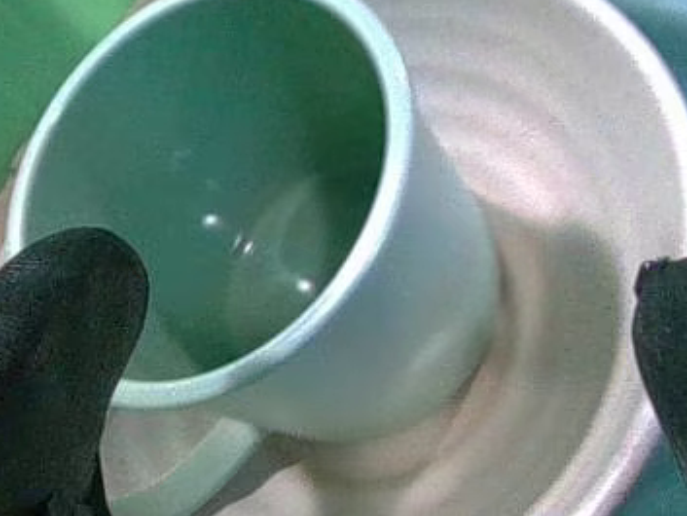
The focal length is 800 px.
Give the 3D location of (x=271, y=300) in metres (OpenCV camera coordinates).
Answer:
(-0.018, 0.010, 0.197)

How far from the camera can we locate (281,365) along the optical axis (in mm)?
126

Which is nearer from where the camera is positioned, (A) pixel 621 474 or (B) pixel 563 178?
(A) pixel 621 474

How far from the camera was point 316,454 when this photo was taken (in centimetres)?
18.1

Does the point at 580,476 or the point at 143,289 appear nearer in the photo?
the point at 143,289

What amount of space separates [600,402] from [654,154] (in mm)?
43

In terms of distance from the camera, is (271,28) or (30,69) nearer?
(271,28)

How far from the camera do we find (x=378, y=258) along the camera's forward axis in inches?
4.89

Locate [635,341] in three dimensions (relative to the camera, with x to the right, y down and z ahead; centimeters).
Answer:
(3.8, 1.1, 10.5)

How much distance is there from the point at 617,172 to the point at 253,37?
0.252ft

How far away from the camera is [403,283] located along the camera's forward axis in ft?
0.446

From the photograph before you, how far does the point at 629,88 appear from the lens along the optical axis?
0.464ft

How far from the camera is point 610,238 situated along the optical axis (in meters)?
0.151

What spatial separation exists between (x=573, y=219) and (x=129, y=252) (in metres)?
0.096

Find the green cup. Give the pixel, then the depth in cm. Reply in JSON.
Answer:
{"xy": [257, 211], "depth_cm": 20.0}

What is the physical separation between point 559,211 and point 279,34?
68mm

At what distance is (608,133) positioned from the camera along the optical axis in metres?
0.149

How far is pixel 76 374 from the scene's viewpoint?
3.18 inches

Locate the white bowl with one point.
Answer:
(569, 382)
